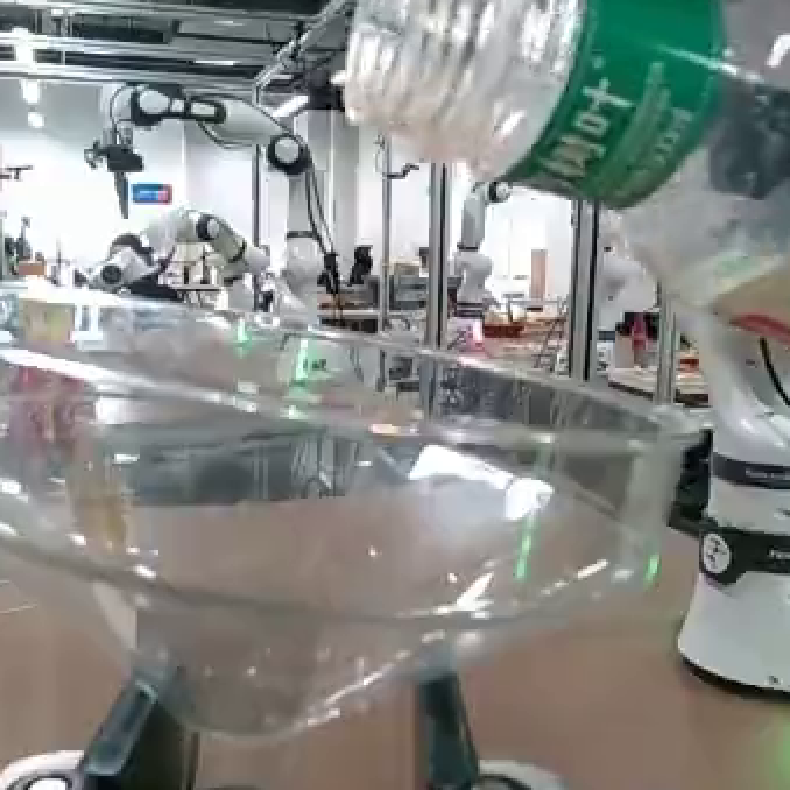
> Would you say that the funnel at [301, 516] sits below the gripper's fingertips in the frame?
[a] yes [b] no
[b]
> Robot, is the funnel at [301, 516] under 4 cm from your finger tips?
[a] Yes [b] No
[b]
